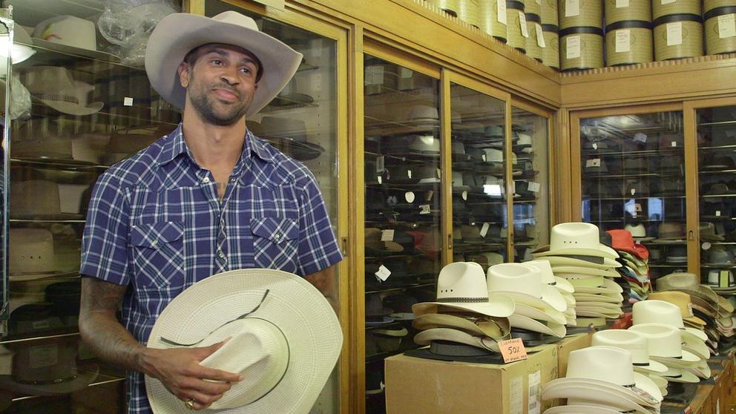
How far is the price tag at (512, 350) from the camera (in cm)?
246.3
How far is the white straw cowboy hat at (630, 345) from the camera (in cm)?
289.6
